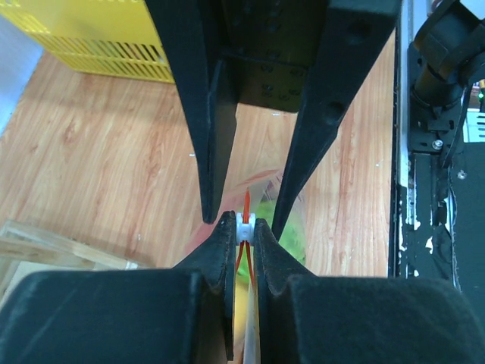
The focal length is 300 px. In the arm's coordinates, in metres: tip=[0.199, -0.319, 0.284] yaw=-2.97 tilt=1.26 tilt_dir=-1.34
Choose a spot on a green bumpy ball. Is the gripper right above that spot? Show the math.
Green bumpy ball: pixel (292, 240)
Where the gripper would land: (286, 273)
Gap right in the image ~ 0.011 m
Gap up in the image ~ 0.038 m
Image right, in the arm's axes = (cos(yaw), sin(yaw)) = (cos(-2.97), sin(-2.97)) = (-0.985, -0.171)
Image up, in the arm's axes = (-sin(yaw), cos(yaw)) = (0.171, -0.985)
Move = gap right * image right + gap up * image up = 0.011 * (-0.985, -0.171) + 0.038 * (0.171, -0.985) = (-0.004, -0.039) m
Target = tip + move = (0.199, -0.319) + (-0.004, -0.039) = (0.195, -0.358) m
Distance to move = sqrt((-0.004)**2 + (-0.039)**2) = 0.039 m
Lined up (within 0.02 m)? 0.039 >= 0.02, so no
